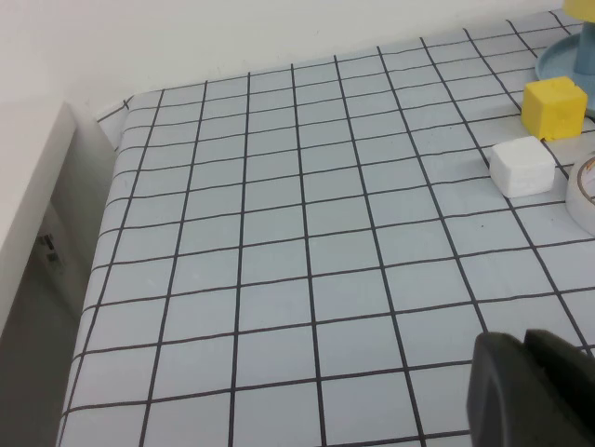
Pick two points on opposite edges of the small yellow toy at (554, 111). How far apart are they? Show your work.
True size ≈ 4.8 cm
Edges: (554, 78), (554, 139)
Size in the image = 139 - 78 = 61 px
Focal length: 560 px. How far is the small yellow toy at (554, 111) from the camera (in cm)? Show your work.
Distance from the camera = focal length * true size / size in the image = 560 * 4.8 / 61 = 44.1 cm
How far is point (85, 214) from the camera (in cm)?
71.9
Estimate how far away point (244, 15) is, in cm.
60.6
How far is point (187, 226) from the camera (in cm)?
43.7
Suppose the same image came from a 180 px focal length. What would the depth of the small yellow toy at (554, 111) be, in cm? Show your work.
Distance from the camera = focal length * true size / size in the image = 180 * 4.8 / 61 = 14.2 cm
